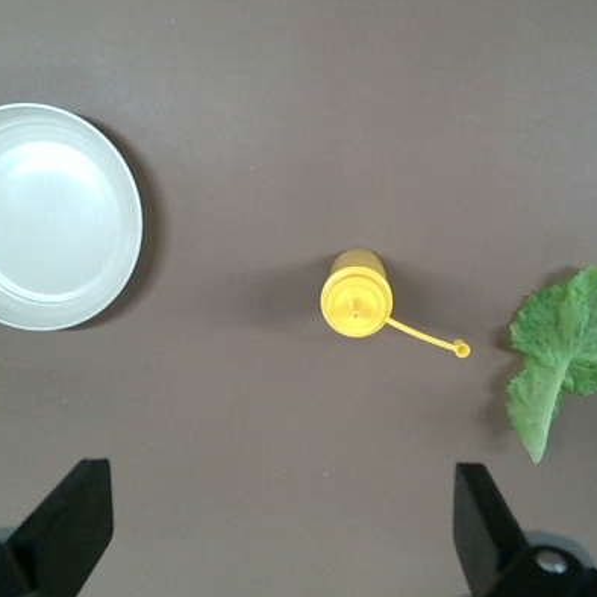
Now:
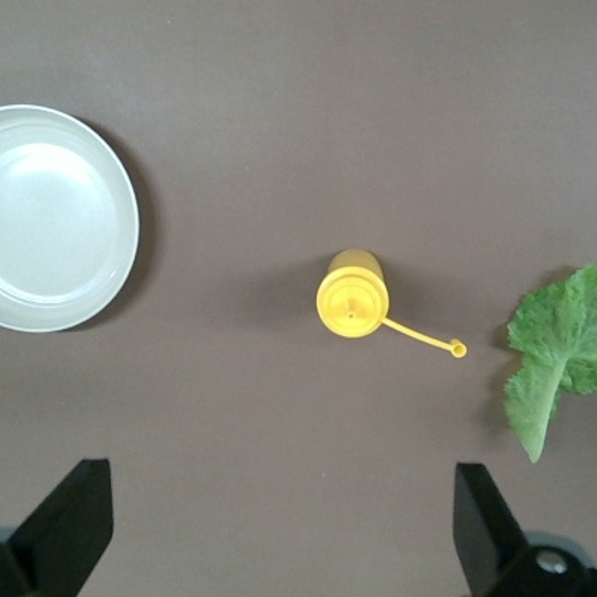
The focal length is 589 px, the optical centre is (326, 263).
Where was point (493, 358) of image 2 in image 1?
[496, 358]
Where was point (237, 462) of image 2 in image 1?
[239, 462]
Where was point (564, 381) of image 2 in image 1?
[566, 381]
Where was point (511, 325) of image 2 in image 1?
[514, 325]
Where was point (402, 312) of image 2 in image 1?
[405, 312]
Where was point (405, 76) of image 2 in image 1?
[409, 77]
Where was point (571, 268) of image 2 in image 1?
[574, 270]
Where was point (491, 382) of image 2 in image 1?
[494, 383]
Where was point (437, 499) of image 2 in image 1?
[438, 499]
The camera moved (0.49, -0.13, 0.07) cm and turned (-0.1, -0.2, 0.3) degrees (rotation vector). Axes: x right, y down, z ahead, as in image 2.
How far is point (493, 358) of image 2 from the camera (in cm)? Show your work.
Match in image 1: (496, 358)
Lens distortion: small
Corrected for the turn = (496, 358) rotated by (0.1, 0.2, -0.3) degrees = (499, 356)
Disparity in x = 499 - 493 = 6 px, too small to triangulate
Estimated depth ~ 52.7 cm
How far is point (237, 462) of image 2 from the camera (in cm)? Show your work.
Match in image 1: (239, 462)
Lens distortion: small
Corrected for the turn = (239, 462) rotated by (0.1, 0.2, -0.3) degrees = (242, 461)
Disparity in x = 242 - 237 = 5 px, too small to triangulate
Estimated depth ~ 55.4 cm
